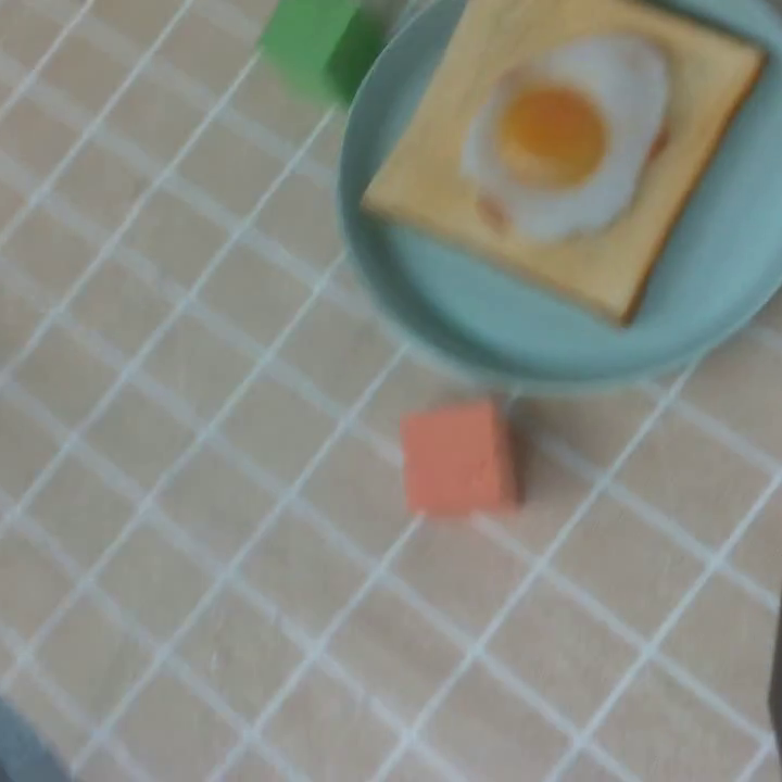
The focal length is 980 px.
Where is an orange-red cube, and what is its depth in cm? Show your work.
Pixel: (456, 438)
Endpoints: (449, 407), (465, 514)
Apparent span = √((465 − 449)² + (514 − 407)²) = 108 px
Physical span ≈ 3.9 cm
Depth = focal length × physical span / apparent span = 980 × 3.9 / 108 = 35.4 cm
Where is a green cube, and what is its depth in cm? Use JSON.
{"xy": [320, 39], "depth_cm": 40.8}
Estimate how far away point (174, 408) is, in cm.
42.3
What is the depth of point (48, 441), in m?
0.435
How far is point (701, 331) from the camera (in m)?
0.368
